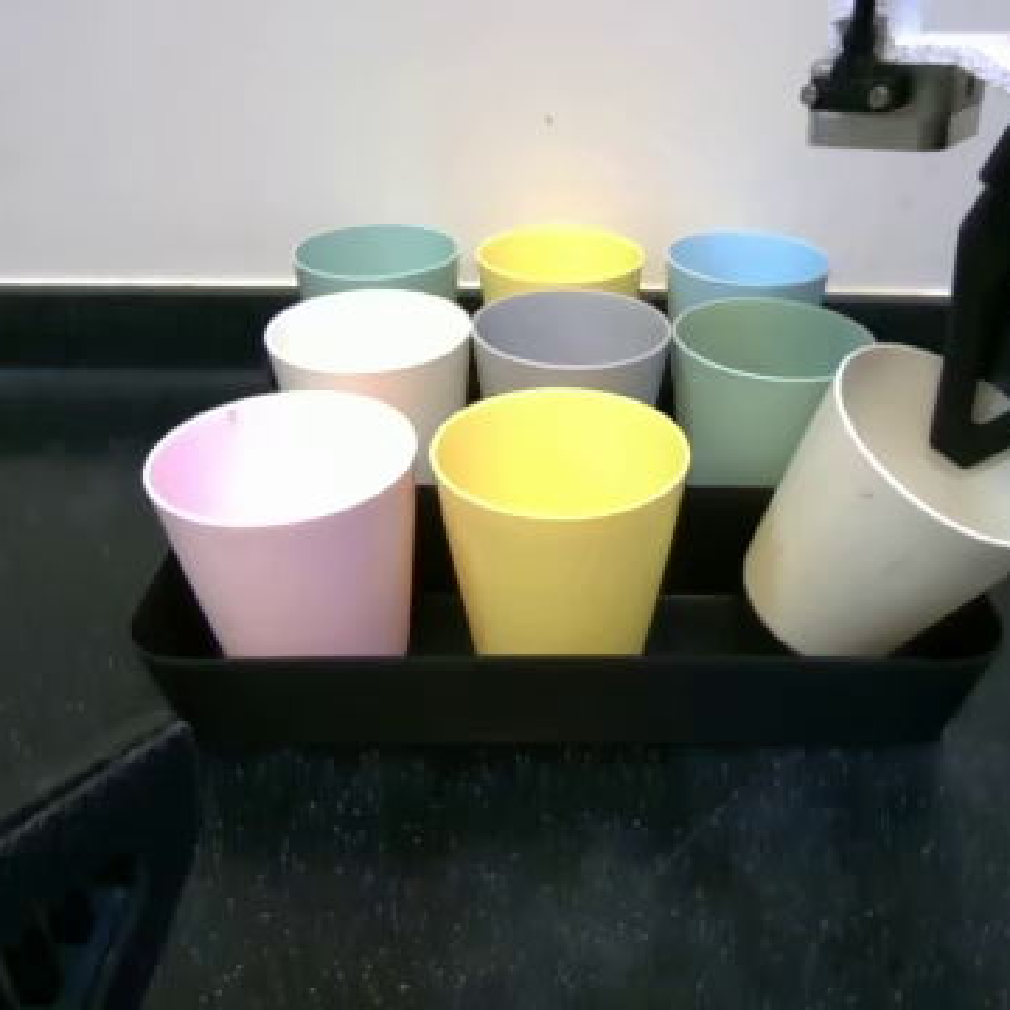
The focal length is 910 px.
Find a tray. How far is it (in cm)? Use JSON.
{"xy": [719, 688], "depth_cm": 26.3}
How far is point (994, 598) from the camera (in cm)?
35.1
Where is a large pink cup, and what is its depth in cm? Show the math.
Pixel: (281, 475)
Edges: (280, 394), (280, 655)
Span in the image = 655 - 394 = 261 px
Real span: about 7.9 cm
Distance from the camera = focal length * real span / span in the image = 910 * 7.9 / 261 = 27.5 cm
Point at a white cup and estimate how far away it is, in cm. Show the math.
Pixel: (893, 534)
Edges: (797, 452), (983, 591)
Span in the image = sqrt((983 - 797)^2 + (591 - 452)^2) = 232 px
Real span: about 6.5 cm
Distance from the camera = focal length * real span / span in the image = 910 * 6.5 / 232 = 25.5 cm
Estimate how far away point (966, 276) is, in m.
0.234
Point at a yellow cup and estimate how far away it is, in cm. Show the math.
Pixel: (562, 461)
Edges: (559, 388), (559, 652)
Span in the image = 652 - 388 = 264 px
Real span: about 8.3 cm
Distance from the camera = focal length * real span / span in the image = 910 * 8.3 / 264 = 28.6 cm
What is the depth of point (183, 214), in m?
0.451
